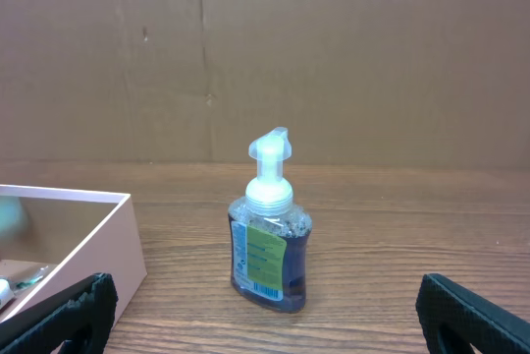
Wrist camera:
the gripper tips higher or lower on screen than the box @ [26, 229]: lower
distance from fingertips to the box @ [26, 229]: 36.2cm
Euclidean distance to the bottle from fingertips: 18.1cm
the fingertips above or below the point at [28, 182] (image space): below
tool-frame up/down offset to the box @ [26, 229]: 12.6cm down
